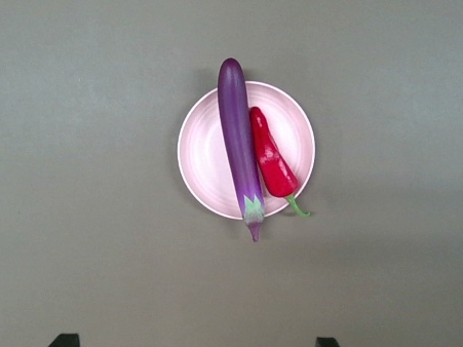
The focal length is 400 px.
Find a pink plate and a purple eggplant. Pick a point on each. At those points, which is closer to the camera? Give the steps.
Pink plate: pixel (202, 153), depth ≈ 58.7 cm
Purple eggplant: pixel (232, 89), depth ≈ 52.1 cm
Comparison: 52.1 < 58.7
Closer to the camera: purple eggplant
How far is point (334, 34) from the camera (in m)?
0.569
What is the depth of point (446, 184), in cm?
60.6
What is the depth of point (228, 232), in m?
0.621
